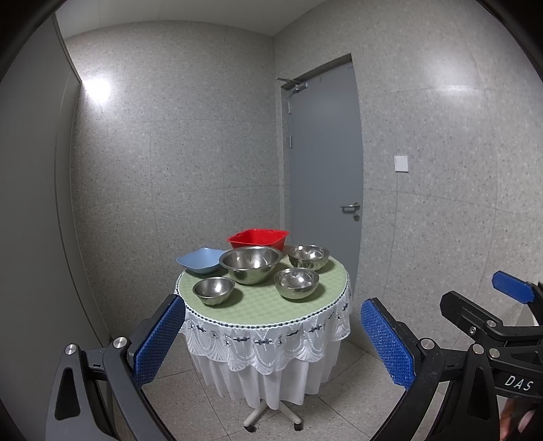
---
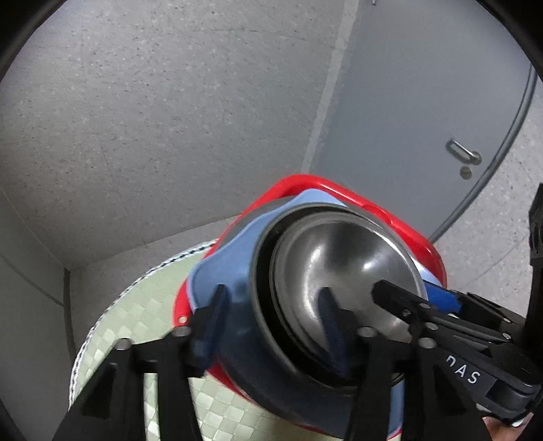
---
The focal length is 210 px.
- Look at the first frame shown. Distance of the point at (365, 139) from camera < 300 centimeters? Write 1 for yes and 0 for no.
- 1
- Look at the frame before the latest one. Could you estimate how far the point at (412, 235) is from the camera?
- 96 centimeters
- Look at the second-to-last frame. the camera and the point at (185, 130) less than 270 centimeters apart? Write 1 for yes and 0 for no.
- 1
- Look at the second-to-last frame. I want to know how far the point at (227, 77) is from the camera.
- 144 centimeters
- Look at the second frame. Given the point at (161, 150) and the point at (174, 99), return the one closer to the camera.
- The point at (174, 99)
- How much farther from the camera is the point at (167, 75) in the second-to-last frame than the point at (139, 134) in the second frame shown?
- 62 centimeters
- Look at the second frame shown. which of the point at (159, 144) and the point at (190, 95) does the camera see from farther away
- The point at (159, 144)
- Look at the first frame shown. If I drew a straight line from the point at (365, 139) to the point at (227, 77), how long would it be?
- 122 centimeters
